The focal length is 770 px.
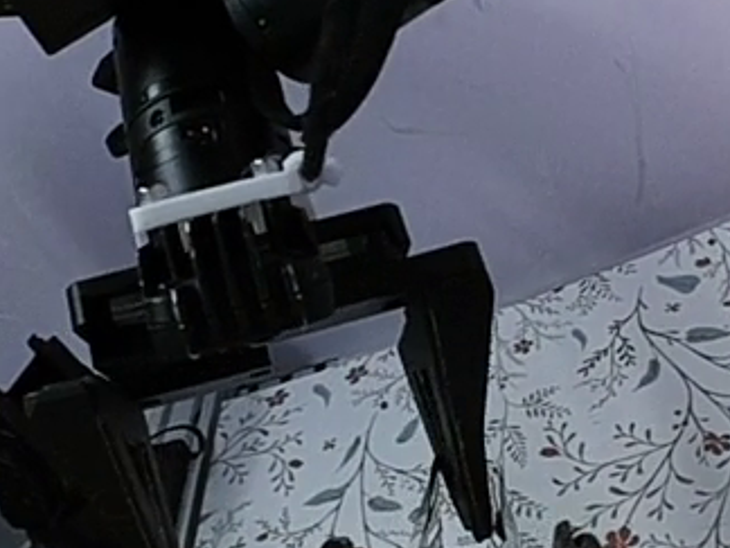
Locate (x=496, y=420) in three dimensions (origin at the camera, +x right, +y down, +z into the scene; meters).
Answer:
(0.078, 0.089, 0.455)

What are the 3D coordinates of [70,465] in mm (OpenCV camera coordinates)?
(-82, 54, 200)

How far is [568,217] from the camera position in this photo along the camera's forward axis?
1.959 feet

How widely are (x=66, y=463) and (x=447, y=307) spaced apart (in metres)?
0.115

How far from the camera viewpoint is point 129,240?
60.8 centimetres

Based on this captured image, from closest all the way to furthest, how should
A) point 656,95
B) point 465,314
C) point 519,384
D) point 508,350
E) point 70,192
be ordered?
point 465,314 < point 519,384 < point 508,350 < point 656,95 < point 70,192

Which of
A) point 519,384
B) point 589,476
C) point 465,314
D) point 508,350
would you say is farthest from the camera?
point 508,350

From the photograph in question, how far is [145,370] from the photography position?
0.230 m

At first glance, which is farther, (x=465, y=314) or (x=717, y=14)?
(x=717, y=14)

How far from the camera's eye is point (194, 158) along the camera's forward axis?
9.03 inches

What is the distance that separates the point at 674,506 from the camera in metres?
0.348

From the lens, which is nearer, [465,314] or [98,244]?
[465,314]

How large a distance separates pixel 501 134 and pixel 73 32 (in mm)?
390

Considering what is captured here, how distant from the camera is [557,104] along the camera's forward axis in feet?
1.808

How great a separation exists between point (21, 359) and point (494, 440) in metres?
0.272

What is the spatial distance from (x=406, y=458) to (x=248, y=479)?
0.371 ft

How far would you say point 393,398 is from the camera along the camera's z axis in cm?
51.5

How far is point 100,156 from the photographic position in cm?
57.5

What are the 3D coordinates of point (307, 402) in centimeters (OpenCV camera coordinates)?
(-4.2, 9.2, 54.8)

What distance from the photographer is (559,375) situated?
465 millimetres

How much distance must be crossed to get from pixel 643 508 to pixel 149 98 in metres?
0.294

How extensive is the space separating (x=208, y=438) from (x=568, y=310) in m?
0.276

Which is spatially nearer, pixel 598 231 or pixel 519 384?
pixel 519 384
